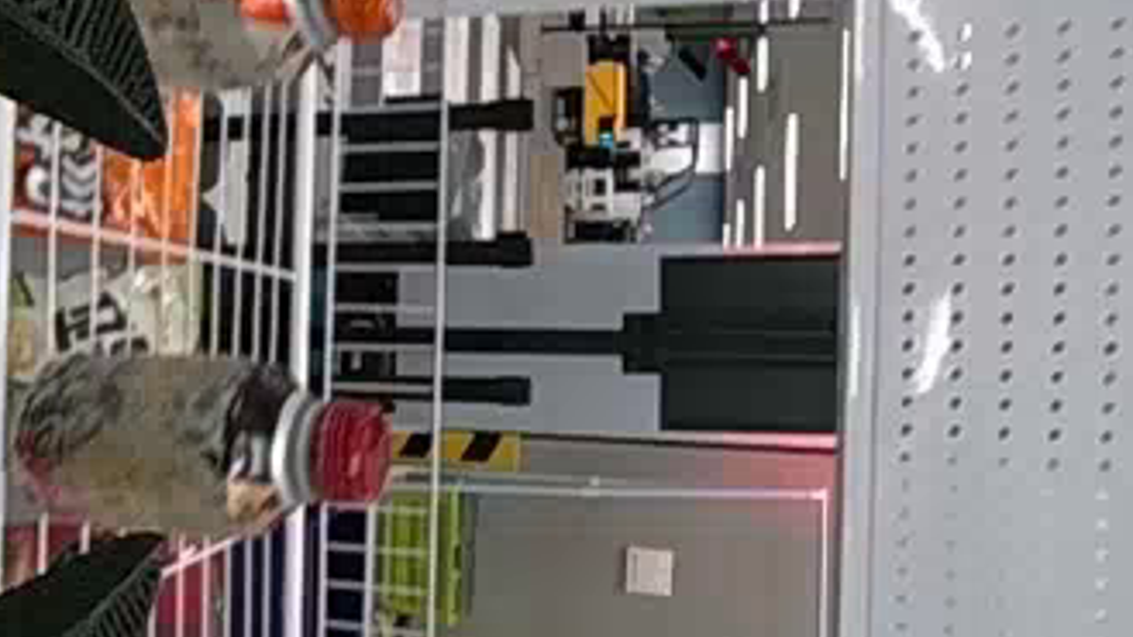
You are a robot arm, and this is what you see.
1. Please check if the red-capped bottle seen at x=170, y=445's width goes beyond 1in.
Yes.
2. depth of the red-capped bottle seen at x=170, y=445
About 24.5cm.
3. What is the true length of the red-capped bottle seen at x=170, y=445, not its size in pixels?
About 13.2cm.
